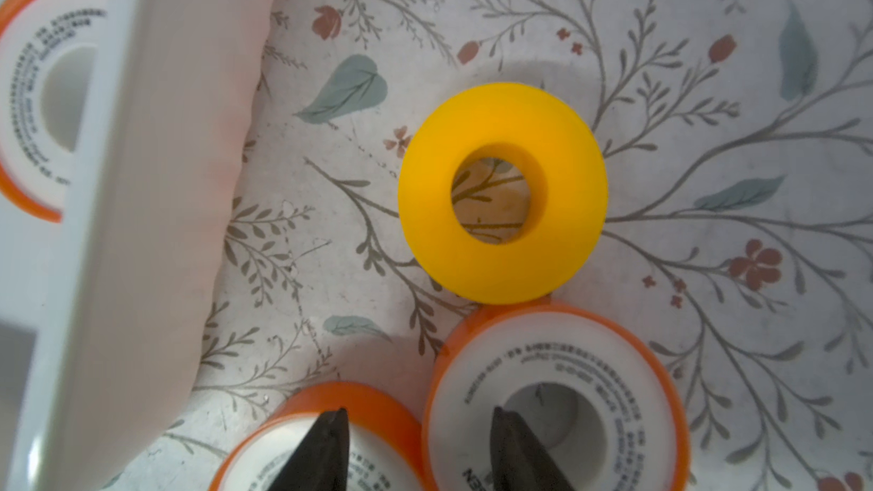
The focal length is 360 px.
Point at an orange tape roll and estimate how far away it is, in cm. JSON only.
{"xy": [537, 358], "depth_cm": 10.0}
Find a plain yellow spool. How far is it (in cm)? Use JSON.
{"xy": [505, 121], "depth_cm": 10.0}
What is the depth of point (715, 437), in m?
0.120
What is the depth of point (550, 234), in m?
0.100
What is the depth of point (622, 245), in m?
0.123
